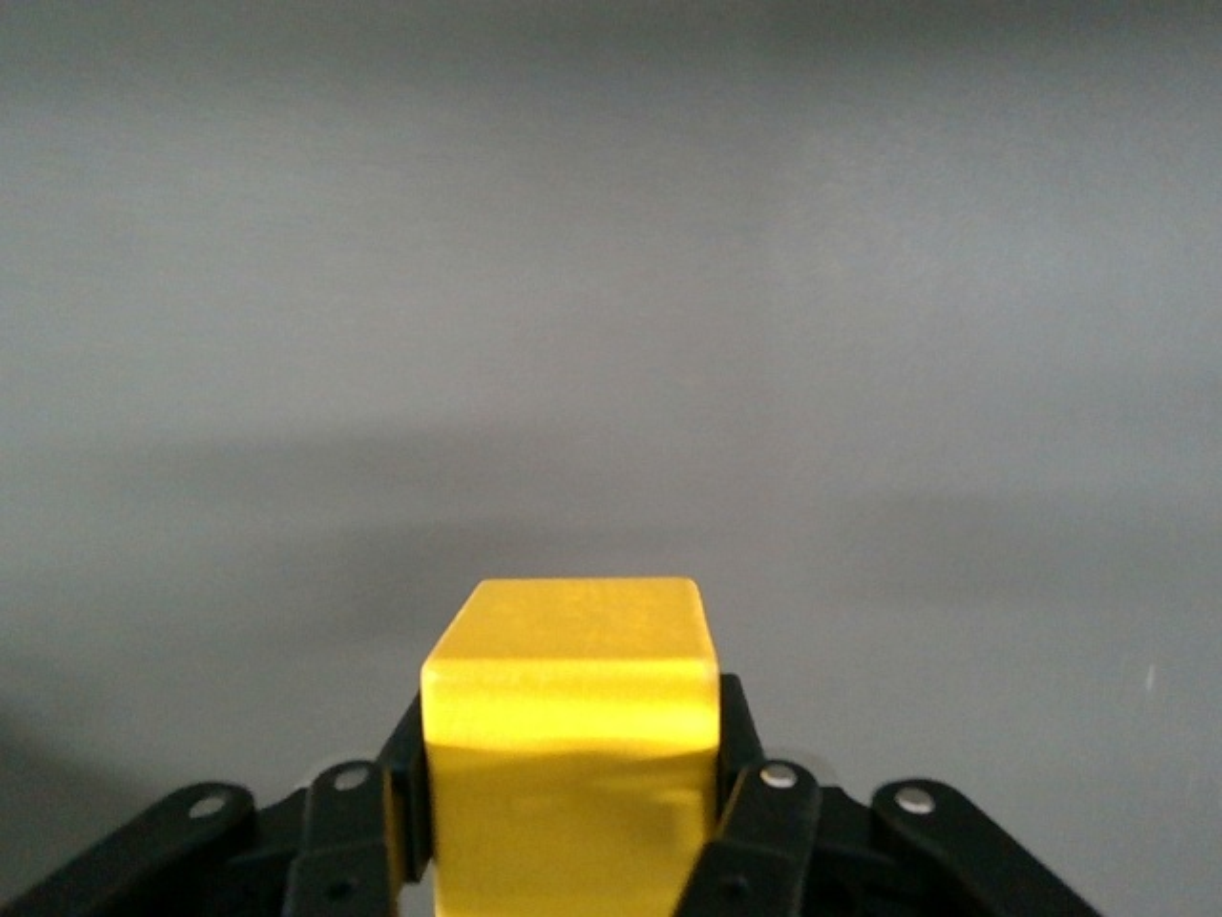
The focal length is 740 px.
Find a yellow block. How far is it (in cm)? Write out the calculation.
Position in the image: (569, 688)
Edges: (426, 747), (716, 747)
Size in pixels = 716 − 426 = 290 px
Physical size ≈ 4.7 cm
Depth = focal length × physical size ÷ size in pixels = 740 × 4.7 ÷ 290 = 12.0 cm
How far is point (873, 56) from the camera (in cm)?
31.7
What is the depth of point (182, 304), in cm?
35.7
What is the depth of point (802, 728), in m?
0.40
